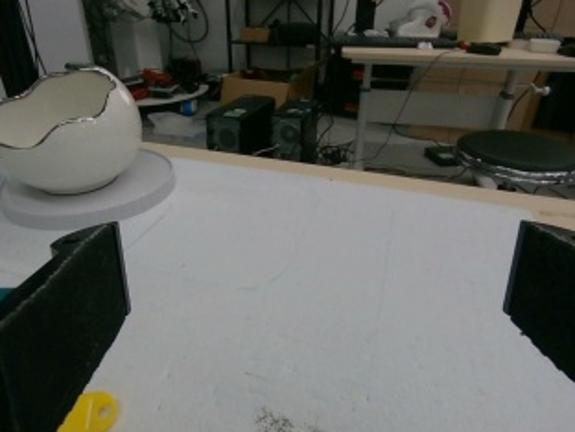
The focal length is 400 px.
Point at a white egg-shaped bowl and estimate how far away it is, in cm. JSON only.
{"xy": [61, 130], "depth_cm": 32.0}
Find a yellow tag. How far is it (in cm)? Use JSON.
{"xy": [89, 420], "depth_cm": 19.2}
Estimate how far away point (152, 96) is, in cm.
274.6
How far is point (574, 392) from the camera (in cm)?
21.1
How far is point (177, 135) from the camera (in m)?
2.450
